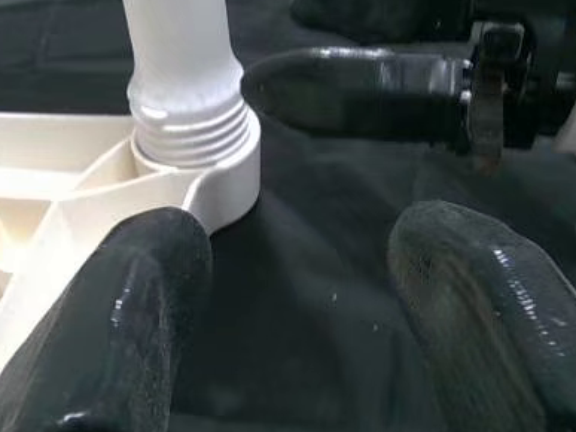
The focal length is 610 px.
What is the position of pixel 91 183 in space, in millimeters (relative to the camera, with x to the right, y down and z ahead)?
(-80, -13, 243)

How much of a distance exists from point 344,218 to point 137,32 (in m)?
0.11

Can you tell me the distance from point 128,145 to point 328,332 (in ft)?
0.38

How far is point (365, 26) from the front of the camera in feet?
0.93

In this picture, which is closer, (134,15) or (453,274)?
(453,274)

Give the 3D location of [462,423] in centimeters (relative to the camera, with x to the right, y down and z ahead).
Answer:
(2.2, 2.6, 7.9)

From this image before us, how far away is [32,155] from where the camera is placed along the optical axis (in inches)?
11.04

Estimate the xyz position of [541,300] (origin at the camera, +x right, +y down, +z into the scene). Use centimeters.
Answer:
(2.7, 0.9, 6.8)

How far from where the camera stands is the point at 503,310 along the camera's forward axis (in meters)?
0.07

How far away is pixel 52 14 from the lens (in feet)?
1.36

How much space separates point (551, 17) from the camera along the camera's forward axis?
199mm

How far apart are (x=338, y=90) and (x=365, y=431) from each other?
4.57 inches

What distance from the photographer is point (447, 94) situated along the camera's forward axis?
210mm

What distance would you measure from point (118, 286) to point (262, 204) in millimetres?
203

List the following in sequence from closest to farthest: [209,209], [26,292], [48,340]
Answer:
1. [48,340]
2. [26,292]
3. [209,209]

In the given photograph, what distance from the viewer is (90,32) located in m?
0.39

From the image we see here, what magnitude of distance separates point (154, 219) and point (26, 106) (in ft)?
0.91

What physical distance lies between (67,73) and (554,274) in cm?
33.8

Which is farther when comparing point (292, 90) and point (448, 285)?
point (292, 90)

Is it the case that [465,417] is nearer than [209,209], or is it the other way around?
[465,417]

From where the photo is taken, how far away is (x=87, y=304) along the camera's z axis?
2.65 inches

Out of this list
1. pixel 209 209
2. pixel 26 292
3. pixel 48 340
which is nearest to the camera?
pixel 48 340

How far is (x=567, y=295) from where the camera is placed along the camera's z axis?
2.71 inches
